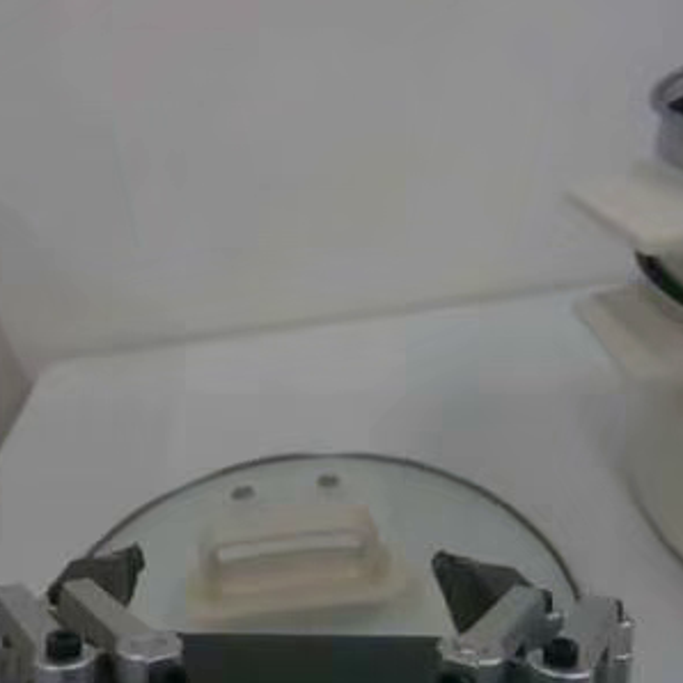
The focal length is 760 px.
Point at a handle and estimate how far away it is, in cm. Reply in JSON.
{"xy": [674, 216], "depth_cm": 28.2}
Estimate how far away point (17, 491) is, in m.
0.533
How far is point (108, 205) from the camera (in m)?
0.645
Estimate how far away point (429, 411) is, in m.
0.538
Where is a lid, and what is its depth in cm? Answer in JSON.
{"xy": [292, 544], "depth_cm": 38.8}
